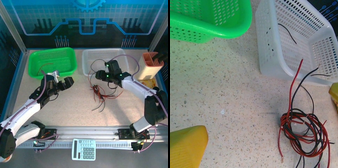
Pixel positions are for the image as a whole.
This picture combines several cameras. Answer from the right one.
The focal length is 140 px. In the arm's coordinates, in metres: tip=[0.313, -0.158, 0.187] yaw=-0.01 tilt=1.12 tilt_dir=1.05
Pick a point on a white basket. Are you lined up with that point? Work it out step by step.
White basket: at (272, 52)
Where the gripper would land if lowered vertically: (195, 139)
Error right in the image ≈ 0.075 m
Error up in the image ≈ 0.155 m
Image right, in the arm's axes = (cos(yaw), sin(yaw)) = (cos(-0.01), sin(-0.01)) = (1.000, -0.010)
Image up, in the arm's axes = (-sin(yaw), cos(yaw)) = (0.010, 1.000)
Move = error right × image right + error up × image up = 0.075 × (1.000, -0.010) + 0.155 × (0.010, 1.000) = (0.077, 0.154) m
Target = tip + move = (0.313, -0.158) + (0.077, 0.154) = (0.390, -0.004) m
Length of the move = √(0.077² + 0.154²) = 0.172 m
Lined up (within 0.02 m)? 0.172 ≥ 0.02, so no
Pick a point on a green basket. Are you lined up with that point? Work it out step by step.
Green basket: at (213, 28)
Where the gripper would land if lowered vertically: (195, 139)
Error right in the image ≈ -0.036 m, ignoring height (the point only appears right of the landing spot because of the viewpoint)
Error up in the image ≈ 0.128 m
Image right, in the arm's axes = (cos(yaw), sin(yaw)) = (cos(-0.01), sin(-0.01)) = (1.000, -0.010)
Image up, in the arm's axes = (-sin(yaw), cos(yaw)) = (0.010, 1.000)
Move = error right × image right + error up × image up = -0.036 × (1.000, -0.010) + 0.128 × (0.010, 1.000) = (-0.035, 0.128) m
Target = tip + move = (0.313, -0.158) + (-0.035, 0.128) = (0.278, -0.030) m
Length of the move = √((-0.035)² + 0.128²) = 0.133 m
Lined up (within 0.02 m)? 0.133 ≥ 0.02, so no
